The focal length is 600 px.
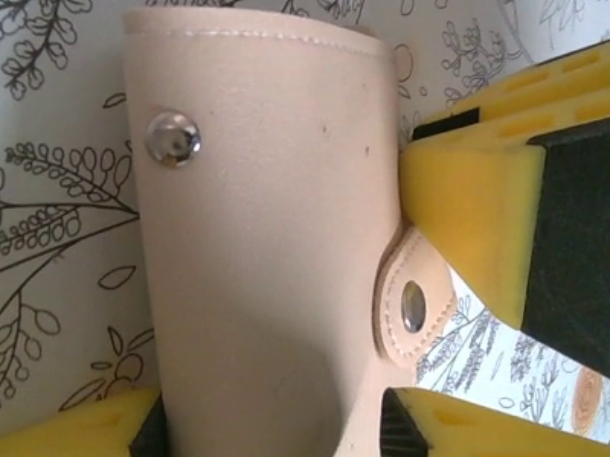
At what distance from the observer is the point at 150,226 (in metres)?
0.077

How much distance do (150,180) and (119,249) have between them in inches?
0.87

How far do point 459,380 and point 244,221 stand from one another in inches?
5.08

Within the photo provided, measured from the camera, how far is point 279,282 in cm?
8.1

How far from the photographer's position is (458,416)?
0.081m

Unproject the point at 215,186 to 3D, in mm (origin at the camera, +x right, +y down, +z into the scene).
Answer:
(-11, -5, 73)

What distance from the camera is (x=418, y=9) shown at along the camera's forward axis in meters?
0.145

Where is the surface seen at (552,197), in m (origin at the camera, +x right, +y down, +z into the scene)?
(0.040, -0.005, 0.099)

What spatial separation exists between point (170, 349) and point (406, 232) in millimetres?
62

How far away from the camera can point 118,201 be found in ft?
0.296

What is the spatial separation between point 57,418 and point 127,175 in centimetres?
3.6

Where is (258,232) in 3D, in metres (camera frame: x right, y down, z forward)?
(-0.006, 0.000, 0.077)

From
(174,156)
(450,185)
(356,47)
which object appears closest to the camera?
(174,156)

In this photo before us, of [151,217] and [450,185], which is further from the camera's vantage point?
[450,185]

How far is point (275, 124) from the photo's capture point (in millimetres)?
76

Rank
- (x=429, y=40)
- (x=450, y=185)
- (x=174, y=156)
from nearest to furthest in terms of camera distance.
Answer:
(x=174, y=156)
(x=450, y=185)
(x=429, y=40)

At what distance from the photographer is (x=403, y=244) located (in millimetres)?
119

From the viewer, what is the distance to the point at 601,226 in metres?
0.097

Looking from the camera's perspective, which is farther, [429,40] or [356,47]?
[429,40]

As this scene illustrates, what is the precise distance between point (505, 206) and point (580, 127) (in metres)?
0.017

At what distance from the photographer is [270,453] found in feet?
0.276

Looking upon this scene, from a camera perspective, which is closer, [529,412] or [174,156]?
[174,156]

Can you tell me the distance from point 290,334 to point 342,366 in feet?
0.051
